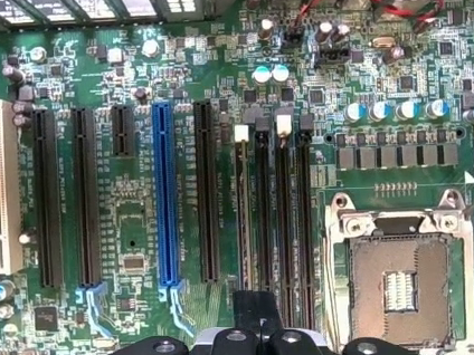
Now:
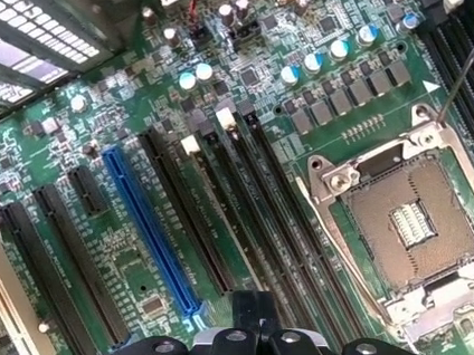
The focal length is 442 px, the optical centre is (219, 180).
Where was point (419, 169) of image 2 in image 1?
[428, 246]
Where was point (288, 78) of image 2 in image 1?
[352, 114]
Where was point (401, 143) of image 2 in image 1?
[423, 217]
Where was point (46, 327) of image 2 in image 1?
[26, 240]
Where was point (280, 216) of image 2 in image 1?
[288, 233]
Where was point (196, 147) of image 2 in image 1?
[246, 138]
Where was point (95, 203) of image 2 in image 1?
[126, 146]
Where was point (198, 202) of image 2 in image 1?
[219, 188]
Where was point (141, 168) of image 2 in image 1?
[181, 133]
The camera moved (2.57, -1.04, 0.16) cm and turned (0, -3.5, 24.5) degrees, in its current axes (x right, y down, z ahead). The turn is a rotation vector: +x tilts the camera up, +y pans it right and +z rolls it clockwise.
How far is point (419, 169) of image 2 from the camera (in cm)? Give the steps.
Match in image 1: (428, 246)
Lens distortion: small
Corrected for the turn = (428, 246) rotated by (0, 3.5, -24.5) degrees = (470, 147)
Shift in x = 470 - 419 = 51 px
Pixels from centre = 470 - 219 = 251 px
Depth = (focal length * move right - pixels from centre * move ahead) / shift = (442 * 2.57 - 251 * 0.16) / 51 = (1135.94 - 40.16) / 51 = 1095.78 / 51 = 21.5 cm
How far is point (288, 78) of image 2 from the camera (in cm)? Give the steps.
Match in image 1: (352, 114)
Lens distortion: small
Corrected for the turn = (352, 114) rotated by (0, 3.5, -24.5) degrees = (341, 57)
Shift in x = 341 - 288 = 53 px
Pixels from centre = 341 - 219 = 122 px
Depth = (focal length * move right - pixels from centre * move ahead) / shift = (442 * 2.57 - 122 * 0.16) / 53 = (1135.94 - 19.52) / 53 = 1116.42 / 53 = 21.1 cm
